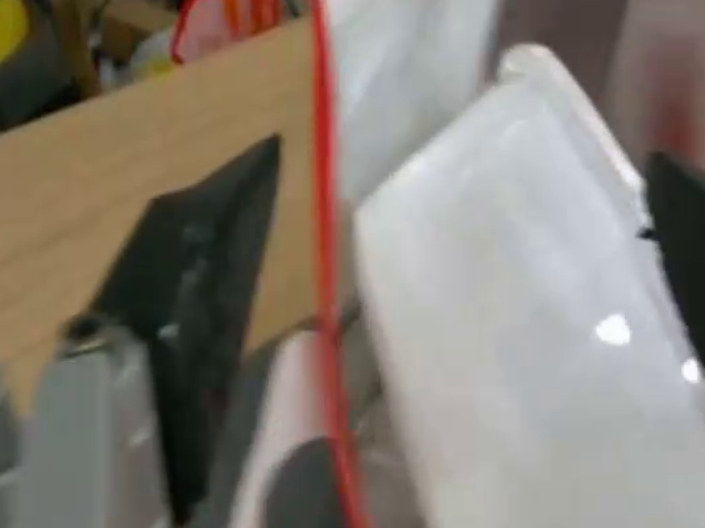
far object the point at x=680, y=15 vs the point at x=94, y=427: The point at x=680, y=15.
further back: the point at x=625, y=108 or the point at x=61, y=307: The point at x=61, y=307.
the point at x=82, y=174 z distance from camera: 21.8 in.
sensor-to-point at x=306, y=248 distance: 19.7 in.
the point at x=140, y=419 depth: 3.5 in.
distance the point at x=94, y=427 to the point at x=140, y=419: 0.4 in.
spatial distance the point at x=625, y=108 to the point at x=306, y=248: 9.8 in.
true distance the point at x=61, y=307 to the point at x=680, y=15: 17.3 in.
